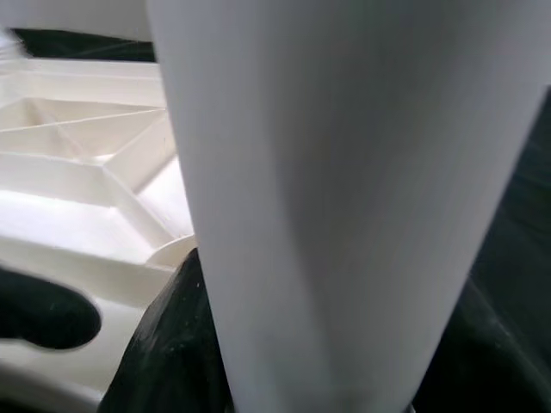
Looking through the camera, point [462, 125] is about 1.8 inches away.
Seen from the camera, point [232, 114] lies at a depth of 1.9 inches.
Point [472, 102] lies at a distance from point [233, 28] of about 1.3 inches.
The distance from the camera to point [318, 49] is 1.6 inches.
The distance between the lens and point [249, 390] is 2.4 inches.
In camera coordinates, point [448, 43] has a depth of 1.6 inches.
